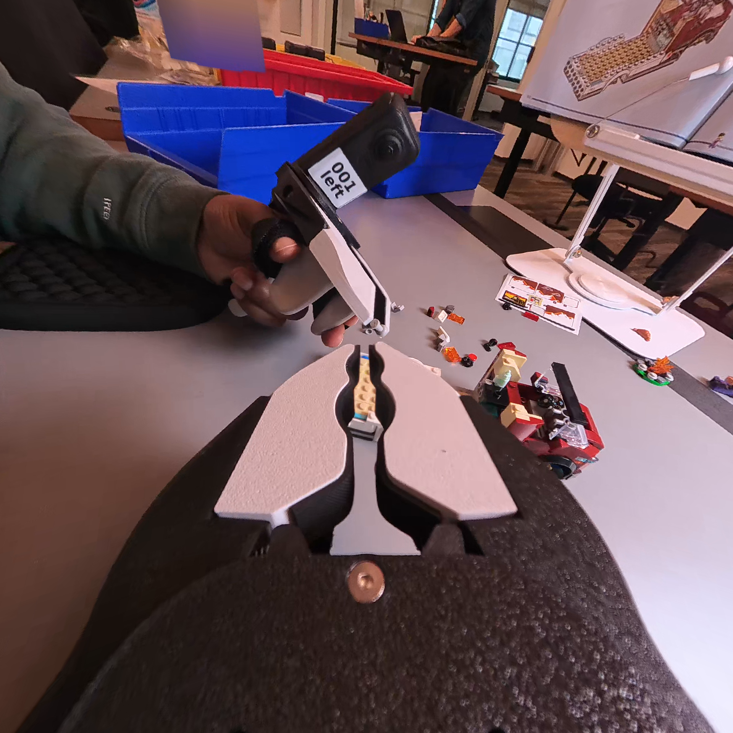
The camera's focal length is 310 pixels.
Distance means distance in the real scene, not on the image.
Q1. Could you work out the distance between the spot at pixel <176, 506> and the spot at pixel <46, 366>?
A1. The distance separating the spot at pixel <176, 506> and the spot at pixel <46, 366> is roughly 237 millimetres.

Q2. The spot at pixel <341, 372> — depth?
A2. The distance from the camera to the spot at pixel <341, 372> comes out to 107 millimetres.

Q3. How far into the scene is the spot at pixel <403, 495>, counting from the camera?
A3. The camera sees the spot at pixel <403, 495> at a depth of 68 millimetres.

Q4. Is the distance from the camera to the spot at pixel <46, 366> smaller than the distance from the camera to the spot at pixel <314, 494>?
A4. No.

